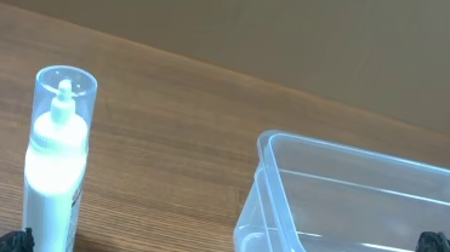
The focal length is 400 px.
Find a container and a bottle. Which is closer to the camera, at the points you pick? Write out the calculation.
Container: pixel (342, 204), depth ≈ 34.6 cm
Bottle: pixel (64, 91), depth ≈ 19.8 cm
Compare the depths: 19.8 < 34.6
Answer: bottle
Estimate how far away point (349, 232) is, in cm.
36.5
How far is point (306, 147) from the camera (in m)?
0.309
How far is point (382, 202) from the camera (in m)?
0.349
